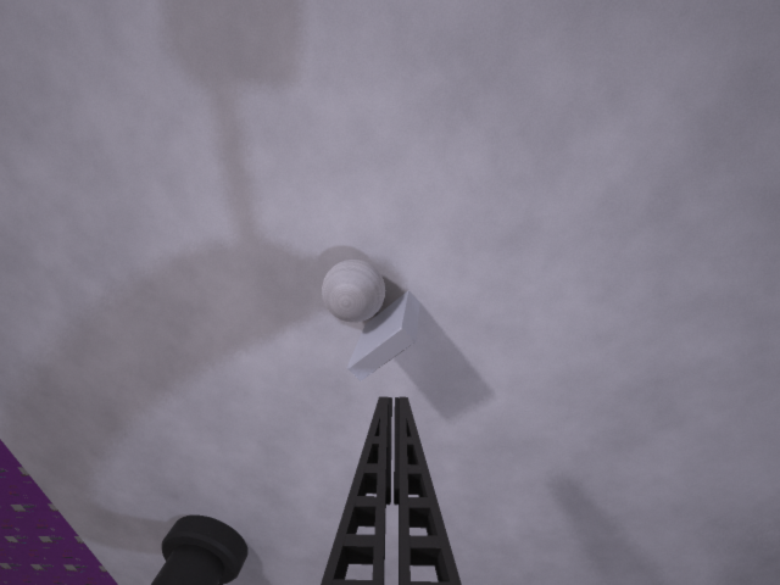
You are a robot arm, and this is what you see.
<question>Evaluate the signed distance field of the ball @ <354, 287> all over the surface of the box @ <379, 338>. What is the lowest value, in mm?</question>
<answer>7 millimeters</answer>
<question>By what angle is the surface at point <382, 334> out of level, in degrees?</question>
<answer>89°</answer>
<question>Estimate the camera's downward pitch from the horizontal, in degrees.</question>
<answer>67°</answer>
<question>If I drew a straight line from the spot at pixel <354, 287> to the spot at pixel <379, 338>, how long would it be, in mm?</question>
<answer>33 millimeters</answer>
